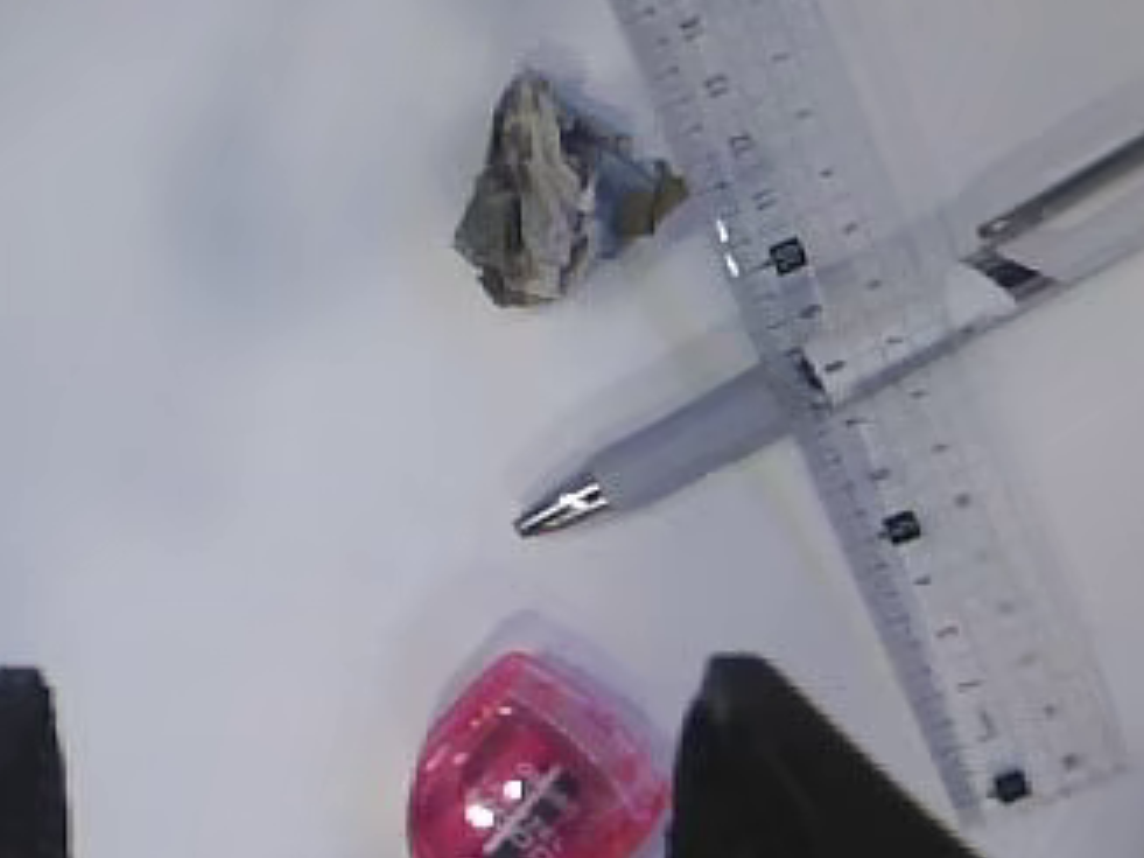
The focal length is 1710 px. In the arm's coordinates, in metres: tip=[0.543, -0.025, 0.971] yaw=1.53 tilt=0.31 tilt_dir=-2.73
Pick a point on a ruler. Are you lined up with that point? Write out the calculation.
Ruler: pixel (862, 365)
Where the gripper would land: (484, 339)
Offset right in the image ≈ 0.062 m
Offset up in the image ≈ -0.001 m
Image right, in the arm's axes = (cos(yaw), sin(yaw)) = (cos(1.53), sin(1.53)) = (0.041, 0.999)
Image up, in the arm's axes = (-sin(yaw), cos(yaw)) = (-0.999, 0.041)
Move = offset right × image right + offset up × image up = 0.062 × (0.041, 0.999) + (-0.001) × (-0.999, 0.041) = (0.004, 0.062) m
New position = tip + move = (0.543, -0.025) + (0.004, 0.062) = (0.547, 0.037) m
Distance to move = √(0.004² + 0.062²) = 0.062 m
Lined up (within 0.02 m)? 0.062 ≥ 0.02, so no
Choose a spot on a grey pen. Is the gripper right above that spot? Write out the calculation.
Grey pen: pixel (935, 309)
Where the gripper would land: (484, 339)
Offset right in the image ≈ 0.074 m
Offset up in the image ≈ 0.007 m
Image right, in the arm's axes = (cos(yaw), sin(yaw)) = (cos(1.53), sin(1.53)) = (0.041, 0.999)
Image up, in the arm's axes = (-sin(yaw), cos(yaw)) = (-0.999, 0.041)
Move = offset right × image right + offset up × image up = 0.074 × (0.041, 0.999) + 0.007 × (-0.999, 0.041) = (-0.004, 0.074) m
New position = tip + move = (0.543, -0.025) + (-0.004, 0.074) = (0.539, 0.049) m
Distance to move = √((-0.004)² + 0.074²) = 0.074 m
Lined up (within 0.02 m)? 0.074 ≥ 0.02, so no
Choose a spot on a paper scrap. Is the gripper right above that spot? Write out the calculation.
Paper scrap: pixel (554, 187)
Where the gripper would land: (484, 339)
Offset right in the image ≈ 0.012 m
Offset up in the image ≈ 0.028 m
Image right, in the arm's axes = (cos(yaw), sin(yaw)) = (cos(1.53), sin(1.53)) = (0.041, 0.999)
Image up, in the arm's axes = (-sin(yaw), cos(yaw)) = (-0.999, 0.041)
Move = offset right × image right + offset up × image up = 0.012 × (0.041, 0.999) + 0.028 × (-0.999, 0.041) = (-0.027, 0.013) m
New position = tip + move = (0.543, -0.025) + (-0.027, 0.013) = (0.516, -0.012) m
Distance to move = √((-0.027)² + 0.013²) = 0.030 m
Lined up (within 0.02 m)? 0.030 ≥ 0.02, so no
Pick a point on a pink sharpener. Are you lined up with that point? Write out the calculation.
Pink sharpener: pixel (540, 786)
Where the gripper would land: (484, 339)
Offset right in the image ≈ 0.011 m
Offset up in the image ≈ -0.071 m
Image right, in the arm's axes = (cos(yaw), sin(yaw)) = (cos(1.53), sin(1.53)) = (0.041, 0.999)
Image up, in the arm's axes = (-sin(yaw), cos(yaw)) = (-0.999, 0.041)
Move = offset right × image right + offset up × image up = 0.011 × (0.041, 0.999) + (-0.071) × (-0.999, 0.041) = (0.071, 0.008) m
New position = tip + move = (0.543, -0.025) + (0.071, 0.008) = (0.614, -0.017) m
Distance to move = √(0.071² + 0.008²) = 0.071 m
Lined up (within 0.02 m)? 0.071 ≥ 0.02, so no
